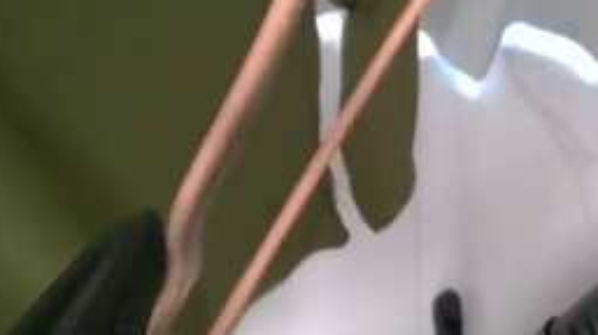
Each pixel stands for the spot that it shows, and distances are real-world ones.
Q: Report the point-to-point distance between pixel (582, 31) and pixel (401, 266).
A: ~0.479 metres
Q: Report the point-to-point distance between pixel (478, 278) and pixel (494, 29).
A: ~0.375 metres
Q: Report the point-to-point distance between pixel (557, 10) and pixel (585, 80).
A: ~0.168 metres
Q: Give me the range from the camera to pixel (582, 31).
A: ~1.186 metres
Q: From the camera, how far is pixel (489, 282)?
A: ~1.100 metres
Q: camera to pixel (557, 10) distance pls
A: ~1.146 metres
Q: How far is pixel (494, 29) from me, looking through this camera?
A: ~1.128 metres
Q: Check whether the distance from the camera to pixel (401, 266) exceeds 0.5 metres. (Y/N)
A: Y
